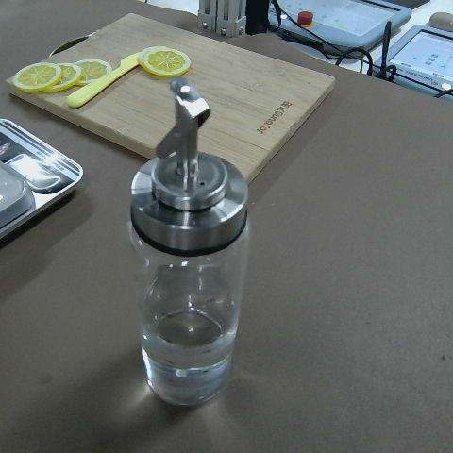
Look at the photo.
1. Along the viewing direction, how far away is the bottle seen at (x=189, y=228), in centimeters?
17.4 cm
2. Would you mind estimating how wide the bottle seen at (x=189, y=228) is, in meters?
0.054 m
